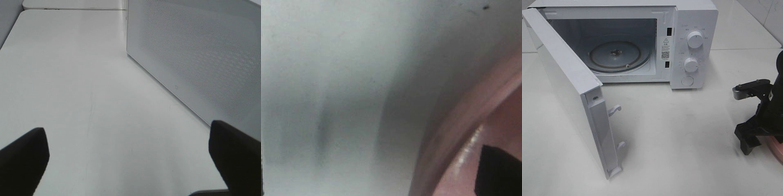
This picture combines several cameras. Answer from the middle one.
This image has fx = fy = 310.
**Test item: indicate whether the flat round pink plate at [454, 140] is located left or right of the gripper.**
right

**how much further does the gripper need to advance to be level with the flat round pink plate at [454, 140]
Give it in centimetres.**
1.8

